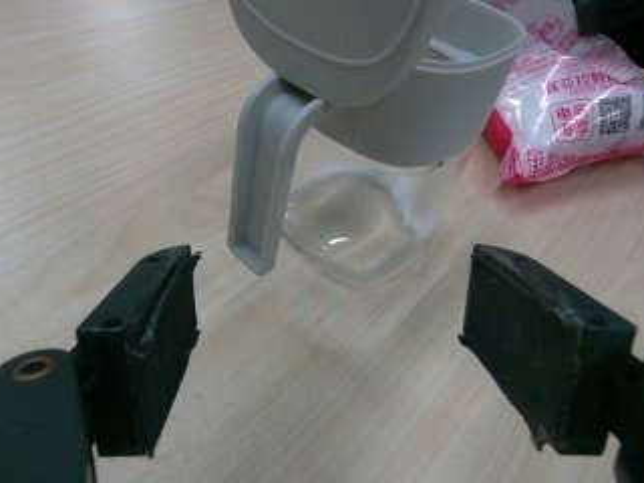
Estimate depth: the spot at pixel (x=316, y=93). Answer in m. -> 0.129 m
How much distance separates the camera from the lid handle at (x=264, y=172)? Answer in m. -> 0.142 m
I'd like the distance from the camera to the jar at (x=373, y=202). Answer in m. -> 0.242 m
